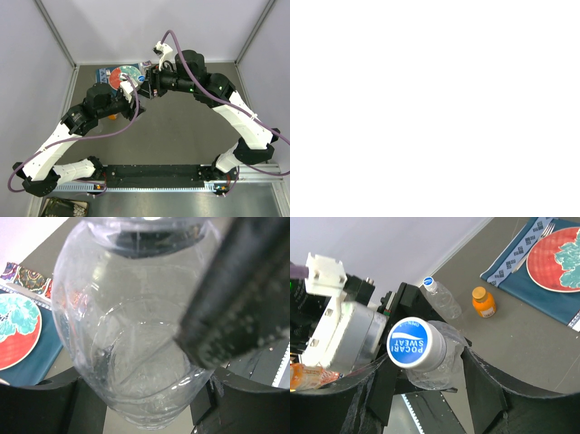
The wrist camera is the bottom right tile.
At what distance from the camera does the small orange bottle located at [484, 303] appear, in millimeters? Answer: Somewhere near 518 millimeters.
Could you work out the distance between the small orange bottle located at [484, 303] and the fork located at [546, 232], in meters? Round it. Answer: Roughly 0.34 meters.
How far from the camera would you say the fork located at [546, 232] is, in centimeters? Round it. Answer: Maybe 58 centimeters.
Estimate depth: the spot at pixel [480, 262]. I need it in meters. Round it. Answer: The spot at pixel [480, 262] sits about 0.67 meters away.
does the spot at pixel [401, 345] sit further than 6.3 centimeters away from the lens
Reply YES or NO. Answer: YES
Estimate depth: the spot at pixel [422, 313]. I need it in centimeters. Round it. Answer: The depth is 18 centimeters.
